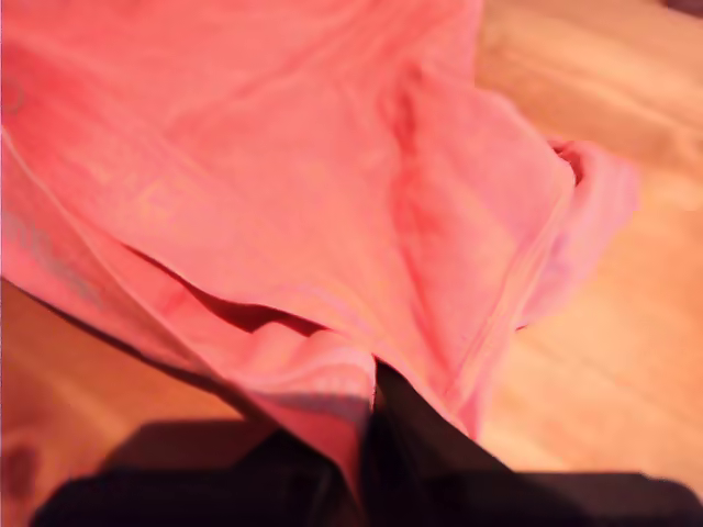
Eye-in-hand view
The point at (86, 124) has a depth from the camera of 7.7 in.
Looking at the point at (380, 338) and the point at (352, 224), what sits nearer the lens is the point at (380, 338).
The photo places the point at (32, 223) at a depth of 6.6 in.
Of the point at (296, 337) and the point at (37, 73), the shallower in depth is the point at (296, 337).
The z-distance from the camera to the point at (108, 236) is 6.6 in.
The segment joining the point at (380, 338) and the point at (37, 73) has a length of 7.2 in.
